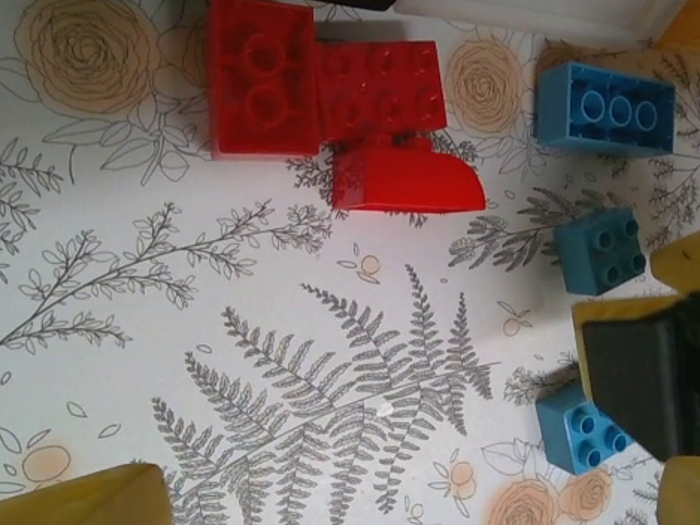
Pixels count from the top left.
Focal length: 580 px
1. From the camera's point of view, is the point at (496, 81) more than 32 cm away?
No
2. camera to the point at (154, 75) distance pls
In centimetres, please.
About 19.6 cm
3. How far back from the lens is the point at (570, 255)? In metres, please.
About 0.251 m
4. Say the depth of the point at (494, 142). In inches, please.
About 9.7 in
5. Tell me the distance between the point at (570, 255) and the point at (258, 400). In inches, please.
About 5.8 in
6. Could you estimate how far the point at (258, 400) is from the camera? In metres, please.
About 0.212 m
